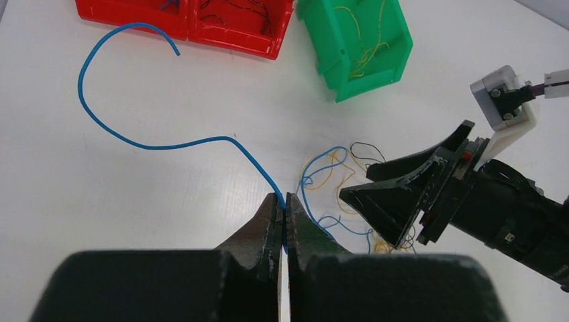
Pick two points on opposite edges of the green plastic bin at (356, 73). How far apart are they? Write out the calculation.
Real span ≈ 13.1 cm
Edge pixels: (316, 52), (405, 21)
Span in pixels = sqrt((405 - 316)^2 + (52 - 21)^2) = 94 px
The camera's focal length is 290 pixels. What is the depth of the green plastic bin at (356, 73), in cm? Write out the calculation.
Depth = focal length * real span / span in pixels = 290 * 13.1 / 94 = 40.4 cm
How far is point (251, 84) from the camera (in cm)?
41.9
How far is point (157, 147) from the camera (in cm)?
37.7
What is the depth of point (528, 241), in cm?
21.6
